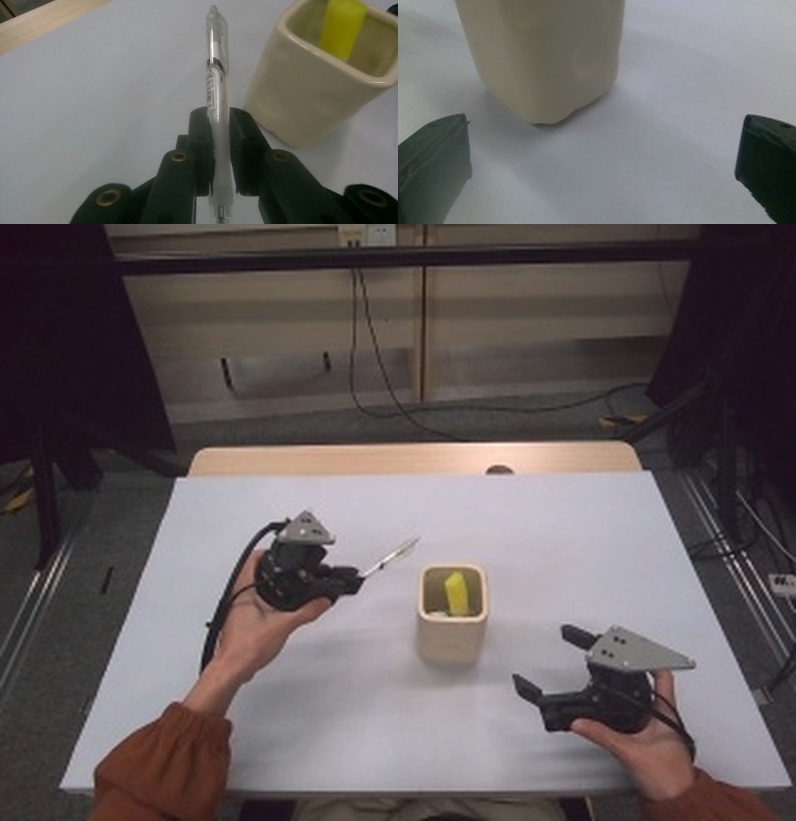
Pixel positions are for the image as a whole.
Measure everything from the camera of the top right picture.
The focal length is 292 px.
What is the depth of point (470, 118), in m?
0.197
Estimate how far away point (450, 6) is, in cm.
33.5
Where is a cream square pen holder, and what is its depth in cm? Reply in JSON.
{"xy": [543, 19], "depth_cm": 13.3}
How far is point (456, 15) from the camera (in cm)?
31.6
